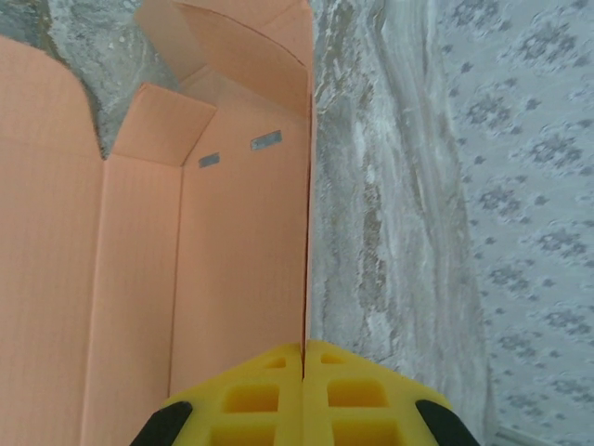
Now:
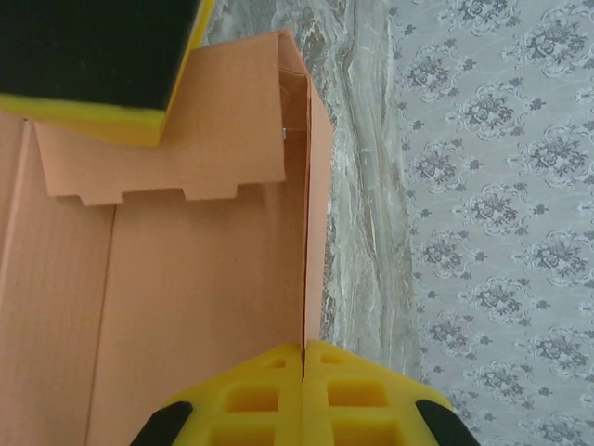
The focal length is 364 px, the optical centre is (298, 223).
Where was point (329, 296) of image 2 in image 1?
[379, 259]
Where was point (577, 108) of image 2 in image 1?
out of view
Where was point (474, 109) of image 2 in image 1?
[529, 42]
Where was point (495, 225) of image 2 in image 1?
[556, 167]
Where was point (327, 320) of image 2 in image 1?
[378, 280]
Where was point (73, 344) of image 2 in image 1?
[170, 331]
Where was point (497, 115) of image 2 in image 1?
[557, 46]
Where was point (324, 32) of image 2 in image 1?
[352, 0]
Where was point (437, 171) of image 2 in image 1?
[490, 115]
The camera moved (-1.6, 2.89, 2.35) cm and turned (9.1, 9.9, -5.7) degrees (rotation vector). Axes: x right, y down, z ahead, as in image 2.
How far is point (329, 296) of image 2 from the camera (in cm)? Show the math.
Same point in image 1: (379, 259)
Lens distortion: small
Without the rotation = (379, 259) rotated by (-9.1, -9.9, 5.7) degrees = (309, 322)
Parallax in y = 322 - 296 = 26 px
Pixels from centre = 322 - 223 = 99 px
Depth = (focal length * move down - pixels from centre * move ahead) / parallax = (364 * 2.89 - 99 * 2.35) / 26 = (1051.96 - 232.65) / 26 = 819.31 / 26 = 31.5 cm
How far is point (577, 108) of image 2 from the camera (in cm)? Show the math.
Same point in image 1: out of view, so can't triangulate
Depth by eye ~ 37.3 cm
